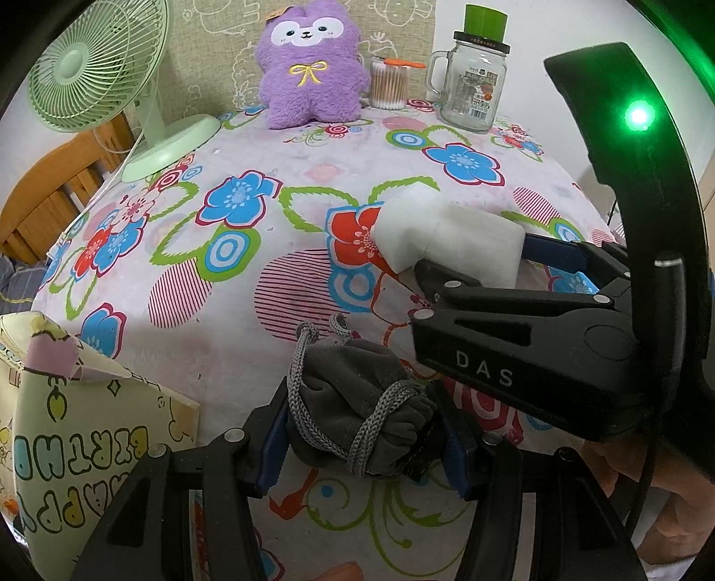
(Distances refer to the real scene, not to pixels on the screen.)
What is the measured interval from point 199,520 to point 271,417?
0.265 ft

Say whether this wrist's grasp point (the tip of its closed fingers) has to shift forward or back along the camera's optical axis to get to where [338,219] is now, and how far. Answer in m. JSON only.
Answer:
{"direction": "forward", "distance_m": 0.054}

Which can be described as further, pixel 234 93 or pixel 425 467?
pixel 234 93

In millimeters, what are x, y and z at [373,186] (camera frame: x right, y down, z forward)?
(10, -102, 206)

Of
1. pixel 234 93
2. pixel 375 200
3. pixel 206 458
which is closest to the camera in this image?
pixel 206 458

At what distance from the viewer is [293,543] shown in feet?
0.29

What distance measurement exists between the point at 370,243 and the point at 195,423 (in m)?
0.15

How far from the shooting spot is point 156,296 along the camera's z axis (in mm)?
152

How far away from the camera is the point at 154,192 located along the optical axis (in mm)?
221

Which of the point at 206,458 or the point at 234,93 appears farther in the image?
the point at 234,93

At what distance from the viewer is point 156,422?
0.08 m

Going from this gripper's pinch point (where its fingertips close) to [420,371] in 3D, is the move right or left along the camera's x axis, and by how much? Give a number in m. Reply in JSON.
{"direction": "right", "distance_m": 0.030}

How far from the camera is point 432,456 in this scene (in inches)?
3.60

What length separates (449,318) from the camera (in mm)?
89

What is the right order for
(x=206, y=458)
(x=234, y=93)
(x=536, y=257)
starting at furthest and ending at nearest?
(x=234, y=93), (x=536, y=257), (x=206, y=458)

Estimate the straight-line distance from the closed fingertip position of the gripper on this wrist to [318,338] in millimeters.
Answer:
31

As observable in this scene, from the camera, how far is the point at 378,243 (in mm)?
155

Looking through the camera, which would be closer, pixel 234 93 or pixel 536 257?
pixel 536 257

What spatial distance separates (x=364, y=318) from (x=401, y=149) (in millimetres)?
200

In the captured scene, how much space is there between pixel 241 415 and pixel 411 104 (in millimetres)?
454

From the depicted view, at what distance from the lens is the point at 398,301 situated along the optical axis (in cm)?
15.1

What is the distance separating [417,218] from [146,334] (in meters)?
0.18

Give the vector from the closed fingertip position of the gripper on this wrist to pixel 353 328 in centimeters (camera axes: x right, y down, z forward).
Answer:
(-0.4, -2.6, 1.2)

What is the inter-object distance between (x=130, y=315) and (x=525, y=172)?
0.40m

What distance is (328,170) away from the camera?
0.22m

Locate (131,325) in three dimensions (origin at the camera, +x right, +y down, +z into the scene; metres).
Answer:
(-0.157, 0.009, 0.140)

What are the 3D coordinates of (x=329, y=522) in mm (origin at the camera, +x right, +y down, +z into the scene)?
(-14, 93, 95)
